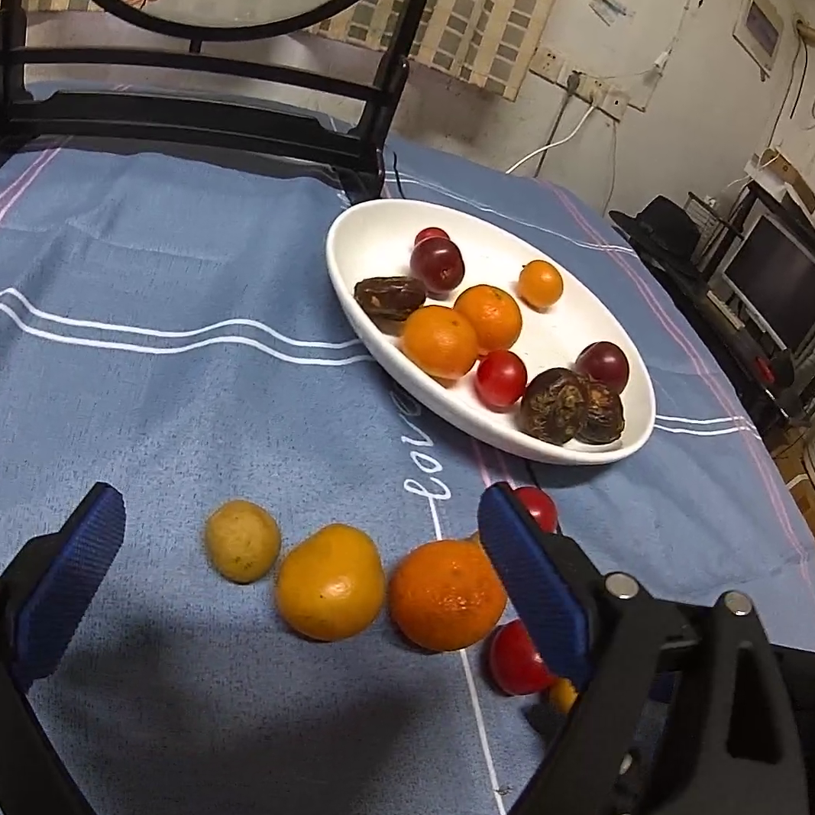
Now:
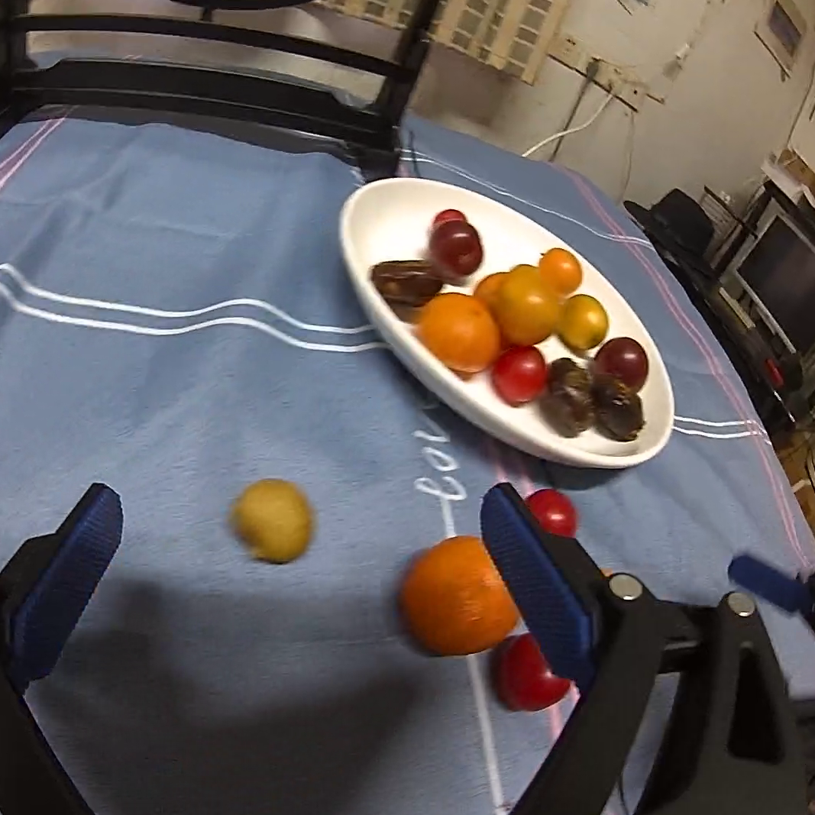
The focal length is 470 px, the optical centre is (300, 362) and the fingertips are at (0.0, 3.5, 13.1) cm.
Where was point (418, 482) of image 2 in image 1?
[405, 483]
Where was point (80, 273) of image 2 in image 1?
[82, 296]
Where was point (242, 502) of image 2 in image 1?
[240, 505]
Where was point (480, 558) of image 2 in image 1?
[470, 554]
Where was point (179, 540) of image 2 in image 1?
[181, 541]
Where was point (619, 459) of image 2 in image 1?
[600, 455]
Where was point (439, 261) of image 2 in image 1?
[421, 277]
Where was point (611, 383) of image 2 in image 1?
[592, 385]
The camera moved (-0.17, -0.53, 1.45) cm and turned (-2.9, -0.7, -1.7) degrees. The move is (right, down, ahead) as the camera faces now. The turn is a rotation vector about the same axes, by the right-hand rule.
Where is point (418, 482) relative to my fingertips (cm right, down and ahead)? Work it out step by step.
Same point in image 1: (405, 483)
Lens distortion: small
Corrected for the turn = (405, 483) rotated by (2.9, 0.7, 1.7) degrees = (407, 461)
Shift in y = 461 - 482 = -21 px
Pixels from centre = 461 - 362 = 99 px
Depth = (focal length * move down - pixels from centre * move ahead) / shift = (470 * (-0.53) - 99 * 1.45) / (-21) = (-249.1 - 143.55) / (-21) = -392.65 / (-21) = 18.7 cm
Right of the camera ≈ 4.9 cm
Down from the camera ≈ 5.0 cm
Offset = (right, down, depth) - fingertips = (4.9, 5.0, 18.7) - (0.0, 3.5, 13.1) = (4.9, 1.5, 5.6) cm
Between the fingers? no
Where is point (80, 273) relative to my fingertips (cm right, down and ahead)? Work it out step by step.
Same point in image 1: (82, 296)
Lens distortion: too large to triangulate
Depth ≈ 22.5 cm
Right of the camera ≈ -11.5 cm
Down from the camera ≈ -4.7 cm
Offset = (right, down, depth) - fingertips = (-11.5, -4.7, 22.5) - (0.0, 3.5, 13.1) = (-11.5, -8.2, 9.4) cm
Between the fingers? no
